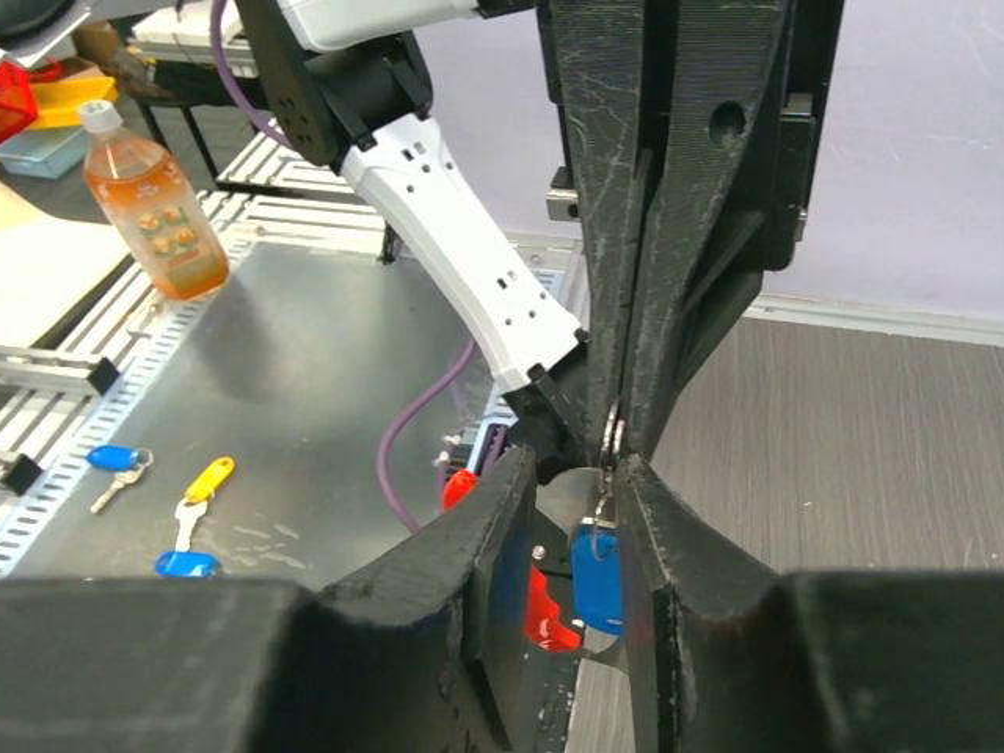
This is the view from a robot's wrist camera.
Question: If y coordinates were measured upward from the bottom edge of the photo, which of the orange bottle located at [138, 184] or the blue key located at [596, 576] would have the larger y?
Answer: The orange bottle.

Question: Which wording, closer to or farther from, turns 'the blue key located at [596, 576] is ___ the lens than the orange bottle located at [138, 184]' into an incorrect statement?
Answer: Farther from.

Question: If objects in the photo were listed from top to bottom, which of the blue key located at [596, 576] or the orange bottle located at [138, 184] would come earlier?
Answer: The orange bottle.

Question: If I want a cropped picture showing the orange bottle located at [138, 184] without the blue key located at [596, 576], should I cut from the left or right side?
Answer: Right.

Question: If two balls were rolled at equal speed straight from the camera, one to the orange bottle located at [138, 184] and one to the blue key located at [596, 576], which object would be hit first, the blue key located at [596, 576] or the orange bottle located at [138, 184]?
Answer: The blue key.

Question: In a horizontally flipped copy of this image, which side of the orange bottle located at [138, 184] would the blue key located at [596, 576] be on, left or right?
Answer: Left.

